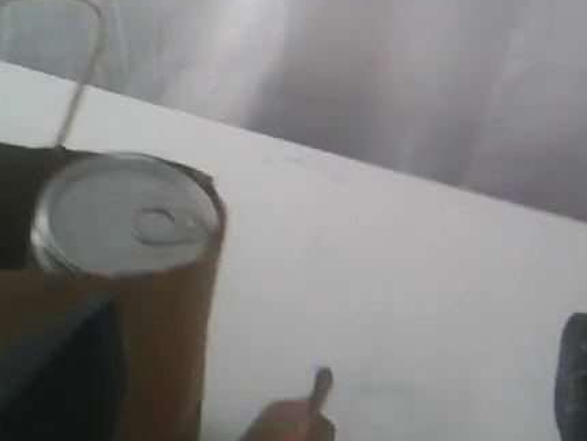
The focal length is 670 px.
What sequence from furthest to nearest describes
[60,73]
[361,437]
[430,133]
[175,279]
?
[60,73] > [430,133] > [361,437] > [175,279]

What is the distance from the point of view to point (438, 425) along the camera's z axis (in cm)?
53.1

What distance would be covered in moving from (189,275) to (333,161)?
0.47 meters

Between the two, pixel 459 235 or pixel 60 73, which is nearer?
pixel 459 235

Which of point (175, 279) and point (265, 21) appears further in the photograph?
point (265, 21)

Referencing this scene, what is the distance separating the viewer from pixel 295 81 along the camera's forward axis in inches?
30.16

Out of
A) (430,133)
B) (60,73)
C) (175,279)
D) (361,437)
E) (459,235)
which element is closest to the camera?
(175,279)

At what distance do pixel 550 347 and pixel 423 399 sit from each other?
132 mm

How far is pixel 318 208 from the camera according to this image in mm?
683

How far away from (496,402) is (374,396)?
0.10 metres

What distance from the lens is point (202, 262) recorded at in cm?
28.3

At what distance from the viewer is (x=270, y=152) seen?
2.423 ft

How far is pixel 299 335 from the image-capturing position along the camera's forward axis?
57.8 centimetres

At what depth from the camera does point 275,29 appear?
2.385ft

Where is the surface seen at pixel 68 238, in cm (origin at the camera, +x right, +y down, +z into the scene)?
(-8.8, 0.7, 27.7)

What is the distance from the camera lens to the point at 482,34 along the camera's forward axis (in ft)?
2.15

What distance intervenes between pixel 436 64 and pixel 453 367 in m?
0.32

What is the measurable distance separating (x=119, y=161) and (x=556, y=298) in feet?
1.53

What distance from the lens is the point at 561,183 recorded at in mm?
761

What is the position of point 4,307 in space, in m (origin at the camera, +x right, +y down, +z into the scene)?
(-0.102, 0.030, 0.252)

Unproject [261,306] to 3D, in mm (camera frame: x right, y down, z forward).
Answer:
(-27, 75, 597)

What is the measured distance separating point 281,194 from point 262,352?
186mm
